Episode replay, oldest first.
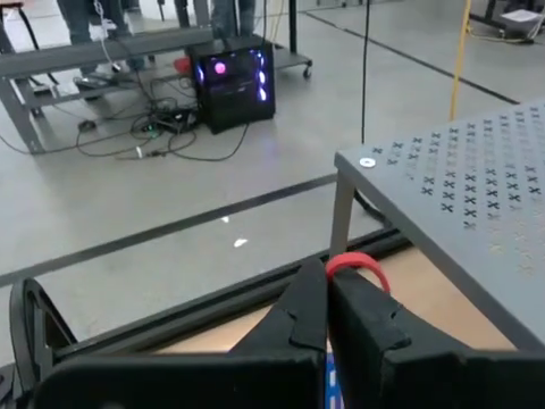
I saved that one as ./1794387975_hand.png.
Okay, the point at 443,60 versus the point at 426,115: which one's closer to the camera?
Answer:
point at 426,115
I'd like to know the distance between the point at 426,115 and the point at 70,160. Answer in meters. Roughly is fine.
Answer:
2.2
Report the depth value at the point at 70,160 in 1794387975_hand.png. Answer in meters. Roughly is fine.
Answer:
2.2
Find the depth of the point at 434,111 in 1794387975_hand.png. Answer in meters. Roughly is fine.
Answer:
2.4
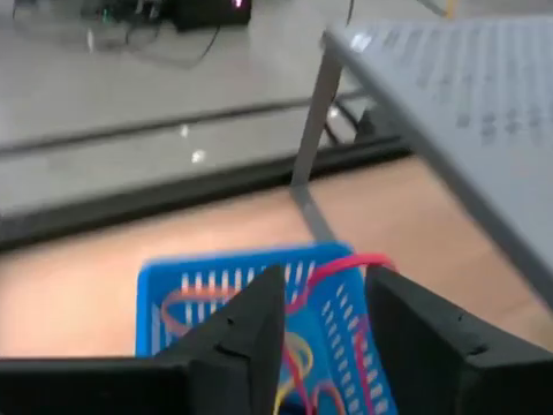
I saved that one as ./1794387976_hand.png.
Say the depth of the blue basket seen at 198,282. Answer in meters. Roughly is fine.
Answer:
0.2
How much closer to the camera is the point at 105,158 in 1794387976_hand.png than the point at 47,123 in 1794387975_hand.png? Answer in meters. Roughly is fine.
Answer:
1.1
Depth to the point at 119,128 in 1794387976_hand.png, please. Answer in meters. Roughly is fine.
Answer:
1.6
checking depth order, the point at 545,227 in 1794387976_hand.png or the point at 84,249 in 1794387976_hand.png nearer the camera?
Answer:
point at 545,227 in 1794387976_hand.png
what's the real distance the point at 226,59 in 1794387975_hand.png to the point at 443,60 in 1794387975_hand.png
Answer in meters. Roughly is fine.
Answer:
2.1
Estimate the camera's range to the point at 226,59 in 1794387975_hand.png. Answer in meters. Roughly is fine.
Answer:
2.2
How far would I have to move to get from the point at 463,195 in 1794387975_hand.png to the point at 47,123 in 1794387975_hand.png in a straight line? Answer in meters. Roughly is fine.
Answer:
2.9
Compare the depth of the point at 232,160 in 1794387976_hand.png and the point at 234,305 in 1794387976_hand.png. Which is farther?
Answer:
point at 232,160 in 1794387976_hand.png
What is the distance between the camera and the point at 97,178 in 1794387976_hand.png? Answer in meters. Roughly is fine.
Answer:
1.4
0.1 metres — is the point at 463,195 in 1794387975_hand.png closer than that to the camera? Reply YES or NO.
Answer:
NO
